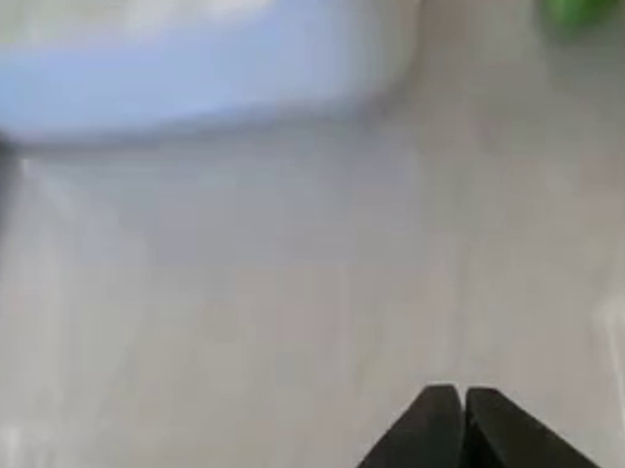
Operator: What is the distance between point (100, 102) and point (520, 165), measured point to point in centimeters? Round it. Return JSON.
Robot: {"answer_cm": 15}
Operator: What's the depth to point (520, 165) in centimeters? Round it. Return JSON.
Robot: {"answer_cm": 25}
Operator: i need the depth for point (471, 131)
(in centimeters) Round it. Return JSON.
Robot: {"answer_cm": 26}
